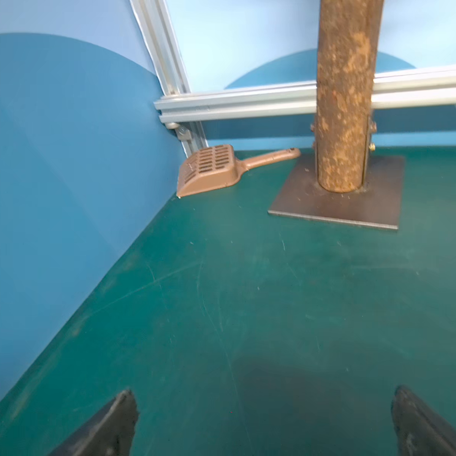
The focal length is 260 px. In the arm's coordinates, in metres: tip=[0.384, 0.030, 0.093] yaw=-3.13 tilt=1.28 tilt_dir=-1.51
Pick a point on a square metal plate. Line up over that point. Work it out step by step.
Square metal plate: at (368, 206)
Going straight down, the gripper lands at: (287, 437)
Offset right in the image ≈ 0.101 m
Offset up in the image ≈ 0.192 m
Image right, in the arm's axes = (cos(yaw), sin(yaw)) = (cos(-3.13), sin(-3.13)) = (-1.000, -0.012)
Image up, in the arm's axes = (-sin(yaw), cos(yaw)) = (0.012, -1.000)
Move = offset right × image right + offset up × image up = 0.101 × (-1.000, -0.012) + 0.192 × (0.012, -1.000) = (-0.099, -0.193) m
New position = tip + move = (0.384, 0.030) + (-0.099, -0.193) = (0.285, -0.163) m
Distance to move = √((-0.099)² + (-0.193)²) = 0.217 m
Lined up already (within 0.02 m)? 0.217 ≥ 0.02, so no
